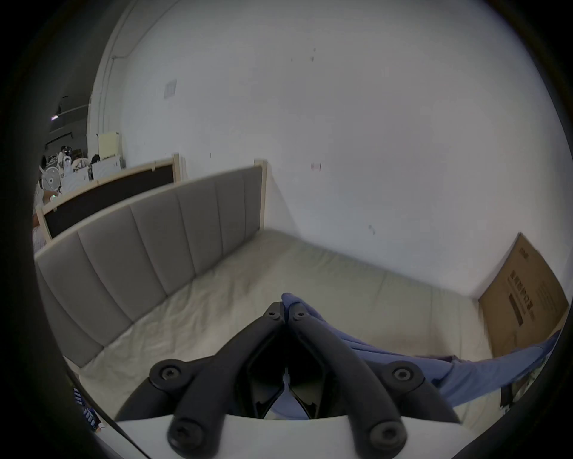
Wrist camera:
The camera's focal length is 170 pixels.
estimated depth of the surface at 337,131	63 cm.
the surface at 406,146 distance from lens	52 cm.
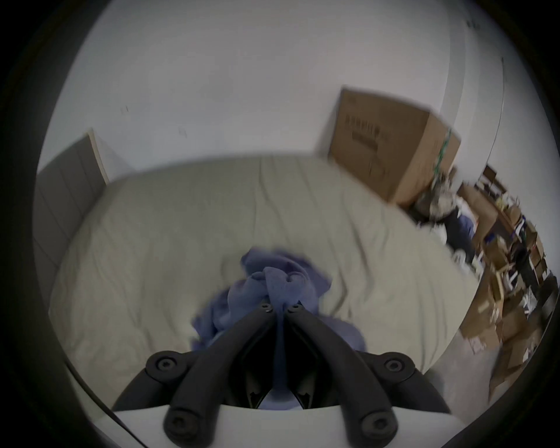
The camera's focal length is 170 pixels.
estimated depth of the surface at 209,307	28 cm.
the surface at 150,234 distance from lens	40 cm.
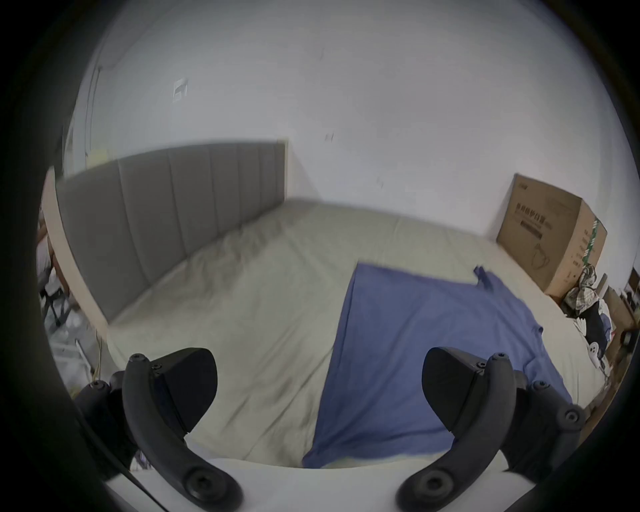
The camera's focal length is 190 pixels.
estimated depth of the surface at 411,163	93 cm.
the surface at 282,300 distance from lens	41 cm.
